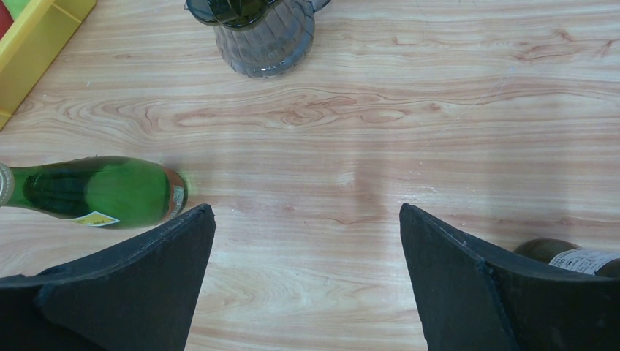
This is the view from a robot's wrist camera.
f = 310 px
How much distance separates the camera from the spot at (322, 229)? (in cm)

approx. 32.5 cm

What is the depth value of the spot at (474, 85)? (in cm)

approx. 31.6 cm

The spot at (474, 85) from the spot at (89, 39), distance? (in cm)

approx. 46.4 cm

Estimate how far the spot at (287, 278) lies from the spot at (452, 303) in the physical scene. (in cm)

approx. 25.0 cm

